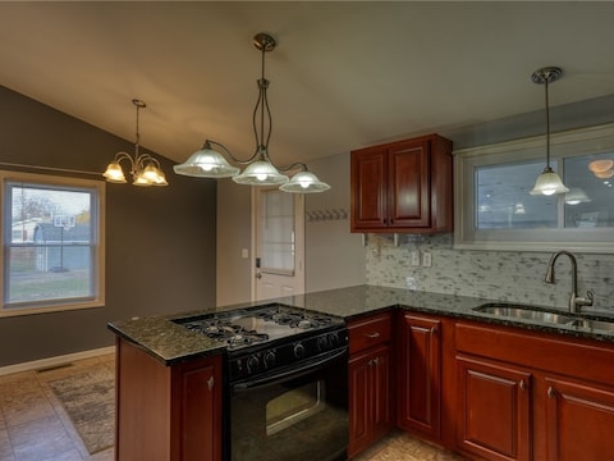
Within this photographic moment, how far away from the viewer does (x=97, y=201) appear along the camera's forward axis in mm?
4057

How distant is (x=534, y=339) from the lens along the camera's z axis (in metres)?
1.92

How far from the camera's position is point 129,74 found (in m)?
2.78

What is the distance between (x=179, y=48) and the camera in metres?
2.32

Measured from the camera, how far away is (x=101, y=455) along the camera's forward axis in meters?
2.20

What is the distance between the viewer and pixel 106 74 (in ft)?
9.31

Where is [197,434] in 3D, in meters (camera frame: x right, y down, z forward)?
(-0.44, 0.81, 1.41)

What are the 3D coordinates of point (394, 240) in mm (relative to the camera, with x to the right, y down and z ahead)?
(756, 83, 3159)

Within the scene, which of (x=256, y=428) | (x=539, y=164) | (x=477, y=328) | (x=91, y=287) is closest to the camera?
(x=256, y=428)

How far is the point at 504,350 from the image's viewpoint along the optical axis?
2015mm

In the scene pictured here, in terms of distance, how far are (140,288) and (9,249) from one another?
141 centimetres

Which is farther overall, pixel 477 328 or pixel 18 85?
pixel 18 85

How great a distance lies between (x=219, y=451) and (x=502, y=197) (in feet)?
8.18

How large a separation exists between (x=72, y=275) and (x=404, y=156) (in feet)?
12.3

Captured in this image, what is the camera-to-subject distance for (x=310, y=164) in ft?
12.7

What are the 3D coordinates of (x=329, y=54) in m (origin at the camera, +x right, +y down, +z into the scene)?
(0.13, -1.05, 2.15)

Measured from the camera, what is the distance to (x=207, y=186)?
16.6 ft

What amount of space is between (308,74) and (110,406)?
297 cm

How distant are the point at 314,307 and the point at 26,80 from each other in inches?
135

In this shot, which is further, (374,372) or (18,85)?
(18,85)

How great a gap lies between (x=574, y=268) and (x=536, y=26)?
4.61 feet

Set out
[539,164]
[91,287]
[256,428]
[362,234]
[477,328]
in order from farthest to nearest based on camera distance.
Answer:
[91,287], [362,234], [539,164], [477,328], [256,428]

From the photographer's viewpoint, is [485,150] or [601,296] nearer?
[601,296]
